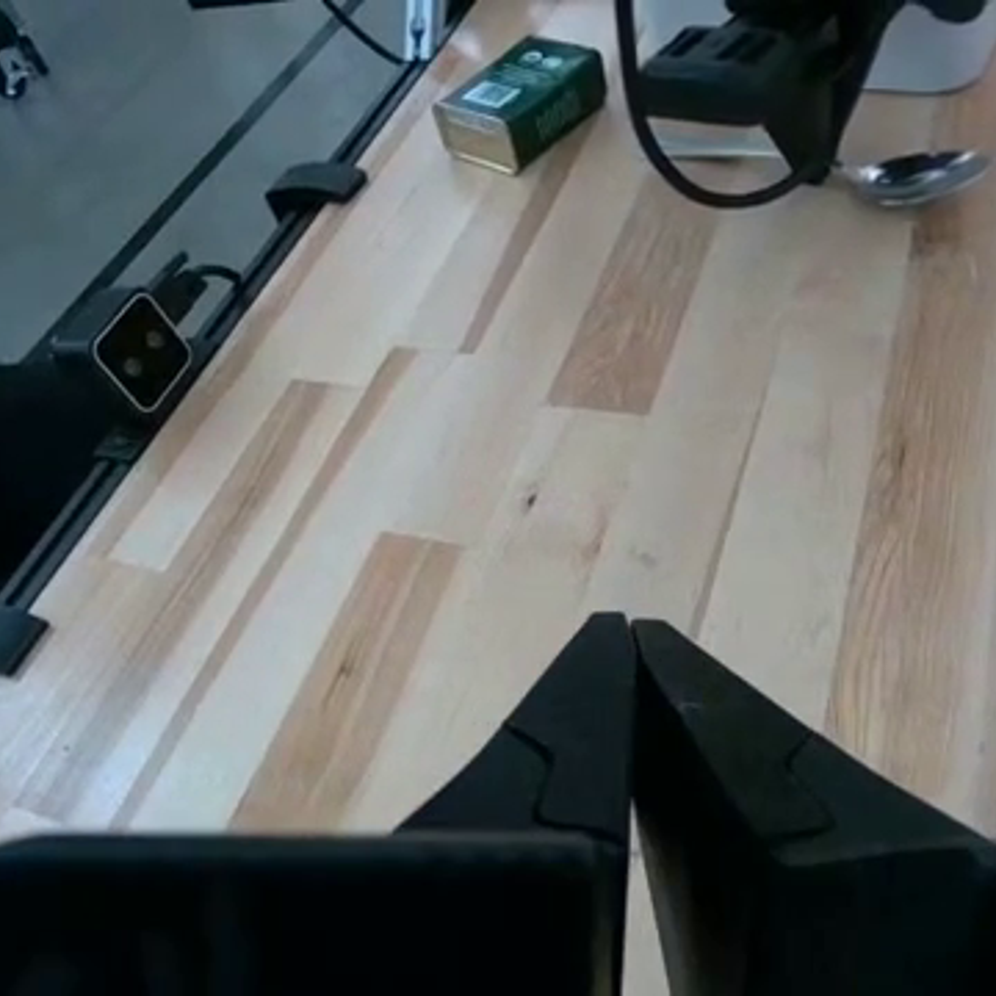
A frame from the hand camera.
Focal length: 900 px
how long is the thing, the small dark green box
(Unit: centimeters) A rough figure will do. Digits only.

9

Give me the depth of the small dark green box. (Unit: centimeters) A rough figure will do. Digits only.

48

